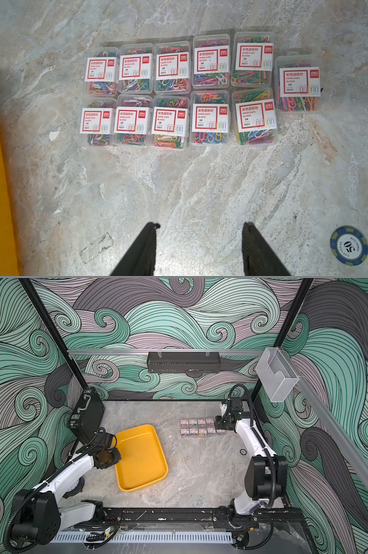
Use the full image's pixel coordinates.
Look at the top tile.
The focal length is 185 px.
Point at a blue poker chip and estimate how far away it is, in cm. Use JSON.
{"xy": [349, 246], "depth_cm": 22.4}
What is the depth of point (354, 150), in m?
0.237
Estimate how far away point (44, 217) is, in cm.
28.9
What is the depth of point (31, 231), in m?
0.289
